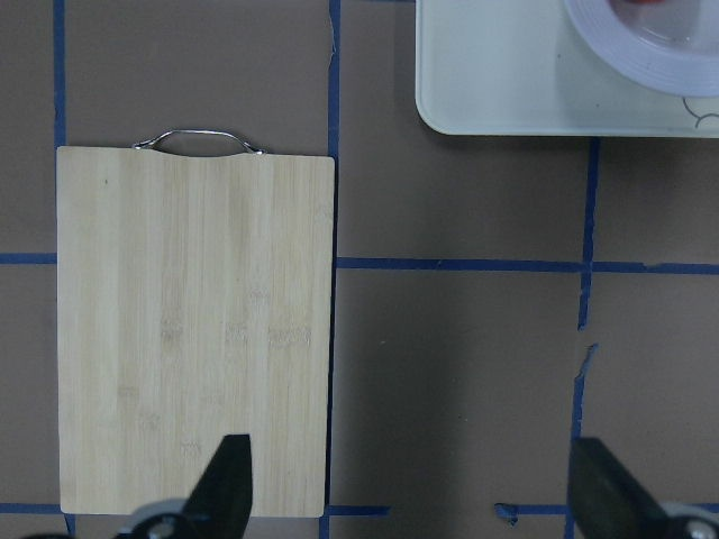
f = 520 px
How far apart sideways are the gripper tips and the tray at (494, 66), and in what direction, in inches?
Right by 4.1 inches

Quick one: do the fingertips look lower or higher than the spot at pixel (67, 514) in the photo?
Higher

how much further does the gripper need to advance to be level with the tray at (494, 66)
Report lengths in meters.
0.335 meters

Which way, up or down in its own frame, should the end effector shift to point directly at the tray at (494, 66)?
Up

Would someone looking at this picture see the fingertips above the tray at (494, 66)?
No

